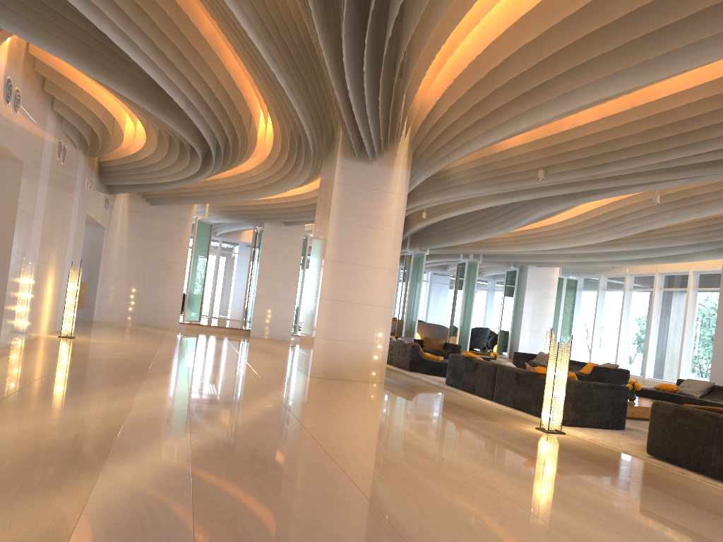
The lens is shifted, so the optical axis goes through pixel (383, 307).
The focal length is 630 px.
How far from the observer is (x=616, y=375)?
46.3 feet

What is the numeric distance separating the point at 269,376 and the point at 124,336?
543 centimetres

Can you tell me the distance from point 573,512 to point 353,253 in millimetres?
6702

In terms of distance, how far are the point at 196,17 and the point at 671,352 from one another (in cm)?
1657

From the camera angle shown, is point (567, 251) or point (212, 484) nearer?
point (212, 484)

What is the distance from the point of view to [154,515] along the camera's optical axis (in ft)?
9.82

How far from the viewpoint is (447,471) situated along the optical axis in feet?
15.3

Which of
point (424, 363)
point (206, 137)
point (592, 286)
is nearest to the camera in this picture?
point (206, 137)

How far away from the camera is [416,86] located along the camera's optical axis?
7881 mm

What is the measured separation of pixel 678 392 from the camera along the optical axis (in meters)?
12.0

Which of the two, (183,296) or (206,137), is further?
(183,296)

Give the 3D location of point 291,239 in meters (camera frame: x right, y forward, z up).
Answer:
(-2.84, 19.37, 2.09)

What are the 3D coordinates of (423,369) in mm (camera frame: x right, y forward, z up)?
(846, 12986, -1293)

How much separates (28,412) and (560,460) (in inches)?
175

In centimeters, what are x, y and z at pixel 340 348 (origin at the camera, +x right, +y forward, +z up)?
(-68, 1006, -66)

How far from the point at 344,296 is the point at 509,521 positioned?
675 cm

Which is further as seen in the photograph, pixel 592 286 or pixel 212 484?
pixel 592 286

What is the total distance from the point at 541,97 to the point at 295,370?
601 cm

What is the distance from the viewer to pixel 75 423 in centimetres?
470

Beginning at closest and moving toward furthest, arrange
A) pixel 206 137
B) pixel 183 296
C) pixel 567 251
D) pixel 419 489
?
pixel 419 489 < pixel 206 137 < pixel 567 251 < pixel 183 296

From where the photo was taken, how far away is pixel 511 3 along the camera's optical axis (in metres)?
5.86

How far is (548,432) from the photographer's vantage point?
23.3ft

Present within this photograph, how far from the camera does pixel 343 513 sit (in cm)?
338
